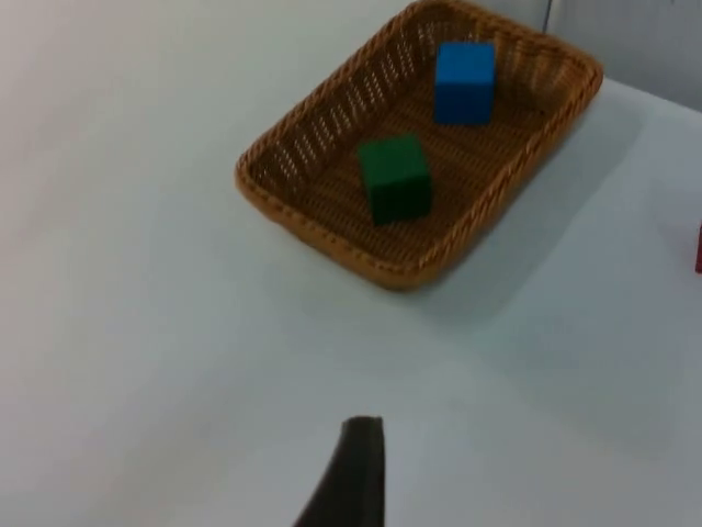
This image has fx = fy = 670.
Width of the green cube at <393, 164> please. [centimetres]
5.0

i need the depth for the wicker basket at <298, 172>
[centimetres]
58.6

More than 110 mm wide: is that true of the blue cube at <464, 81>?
No.

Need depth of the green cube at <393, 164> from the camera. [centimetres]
52.9

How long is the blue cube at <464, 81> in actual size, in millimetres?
71

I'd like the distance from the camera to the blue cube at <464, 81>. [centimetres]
57.5

